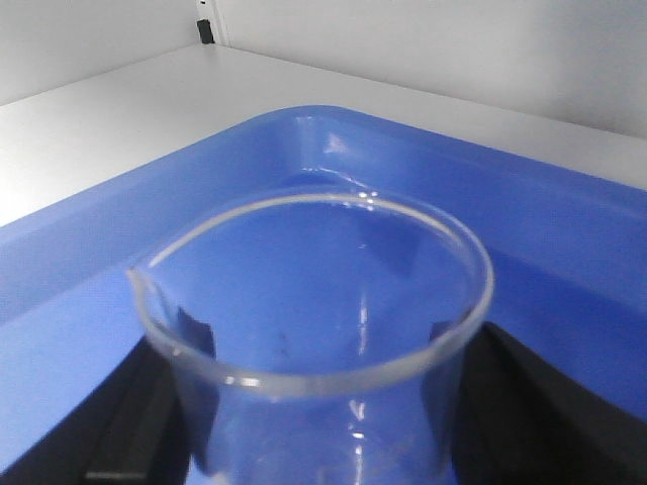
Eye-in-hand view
| the surface at <545, 459> observed depth | 0.07 m |
| the surface at <629, 133> camera range | 0.27 m |
| farther of the surface at <599, 272> and the surface at <264, 208> | the surface at <264, 208> |
| distance the surface at <275, 467> to the surface at <629, 133> | 0.27 m |
| the surface at <275, 467> vs the surface at <285, 194> nearer camera | the surface at <275, 467> |
| distance camera to the surface at <391, 23> | 0.36 m |
